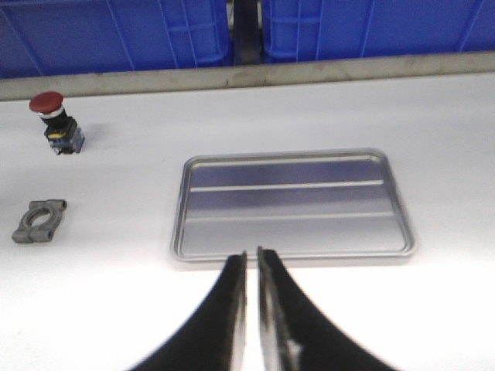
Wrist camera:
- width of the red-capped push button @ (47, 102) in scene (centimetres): 3.6
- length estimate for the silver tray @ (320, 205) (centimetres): 23.4
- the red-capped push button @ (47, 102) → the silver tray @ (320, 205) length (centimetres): 33.3
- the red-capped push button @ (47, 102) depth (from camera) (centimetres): 44.5
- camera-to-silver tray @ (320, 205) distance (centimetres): 40.5
